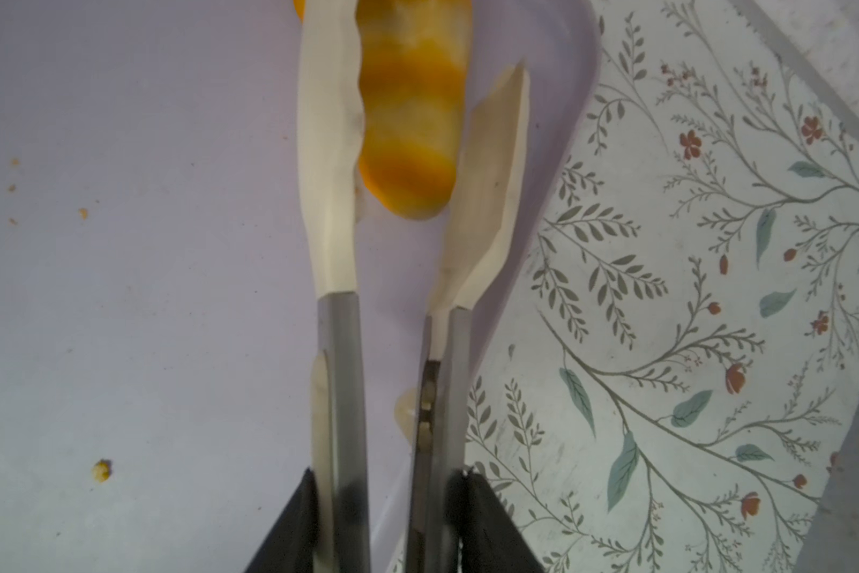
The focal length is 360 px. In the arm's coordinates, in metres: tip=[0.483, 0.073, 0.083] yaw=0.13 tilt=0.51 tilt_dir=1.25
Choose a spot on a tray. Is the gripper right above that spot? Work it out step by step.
Tray: pixel (115, 327)
Where the gripper would land: (357, 413)
Offset right in the image ~ -0.088 m
Offset up in the image ~ 0.038 m
Image right, in the arm's axes = (cos(yaw), sin(yaw)) = (cos(0.13), sin(0.13)) = (0.992, 0.130)
Image up, in the arm's axes = (-sin(yaw), cos(yaw)) = (-0.130, 0.992)
Move = offset right * image right + offset up * image up = -0.088 * (0.992, 0.130) + 0.038 * (-0.130, 0.992) = (-0.092, 0.026) m
Goal = tip + move = (0.483, 0.073) + (-0.092, 0.026) = (0.391, 0.099) m
Length of the move = sqrt((-0.092)**2 + 0.026**2) = 0.096 m
Lined up (within 0.02 m)? 0.096 >= 0.02, so no
